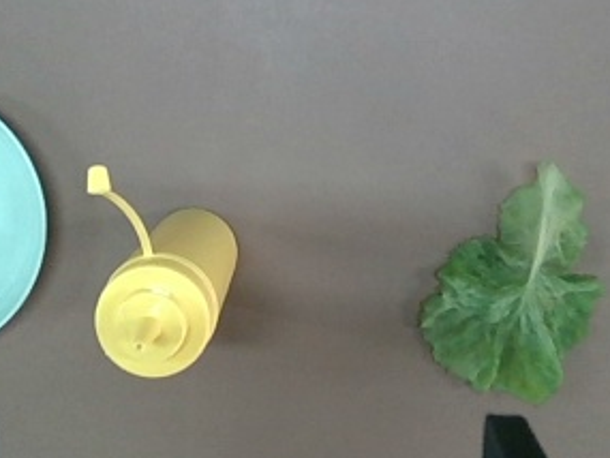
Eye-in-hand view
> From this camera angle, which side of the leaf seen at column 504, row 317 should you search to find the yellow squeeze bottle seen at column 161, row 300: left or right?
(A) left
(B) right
A
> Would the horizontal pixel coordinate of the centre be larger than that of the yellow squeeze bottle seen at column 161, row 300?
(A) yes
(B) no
A
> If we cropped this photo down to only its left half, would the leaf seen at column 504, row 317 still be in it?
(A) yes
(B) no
B
